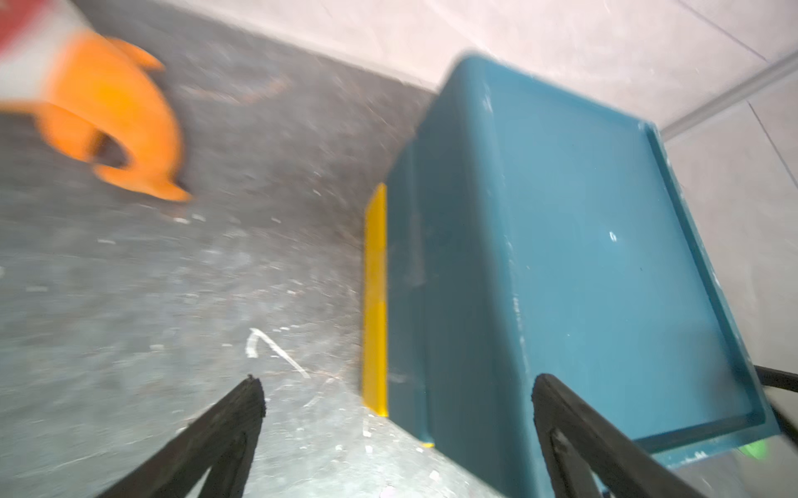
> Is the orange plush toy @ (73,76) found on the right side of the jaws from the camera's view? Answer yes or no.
no
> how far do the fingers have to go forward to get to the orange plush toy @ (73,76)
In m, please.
approximately 0.205 m
